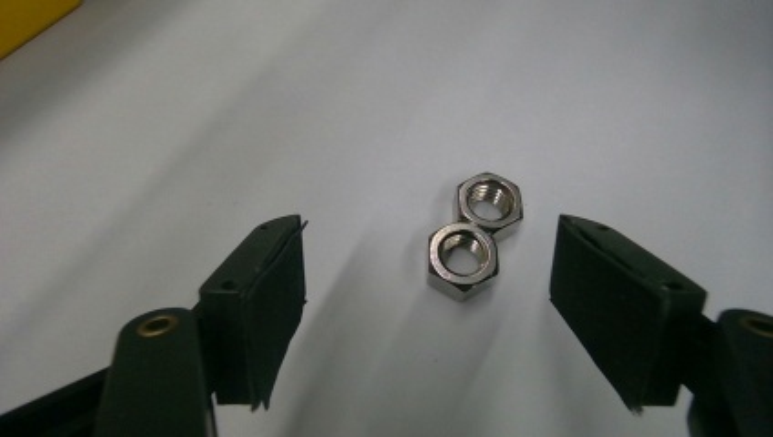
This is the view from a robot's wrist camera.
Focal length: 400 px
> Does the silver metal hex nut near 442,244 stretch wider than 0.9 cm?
Yes
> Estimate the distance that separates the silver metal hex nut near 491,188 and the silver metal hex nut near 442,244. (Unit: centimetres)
Roughly 2.6 cm
